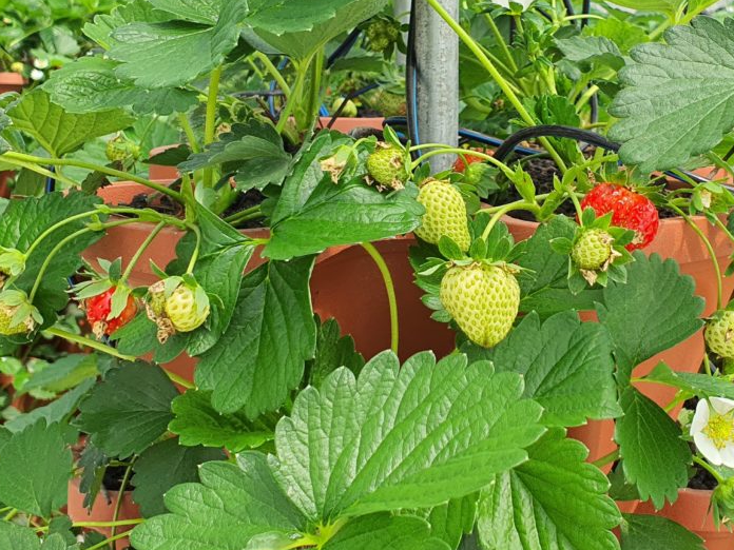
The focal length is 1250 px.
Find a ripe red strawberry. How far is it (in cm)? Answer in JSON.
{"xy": [624, 211], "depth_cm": 57.6}
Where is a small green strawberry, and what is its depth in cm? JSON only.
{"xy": [481, 299], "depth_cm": 52.4}
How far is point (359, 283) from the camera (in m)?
0.64
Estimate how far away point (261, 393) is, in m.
0.53
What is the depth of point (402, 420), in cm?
47.5
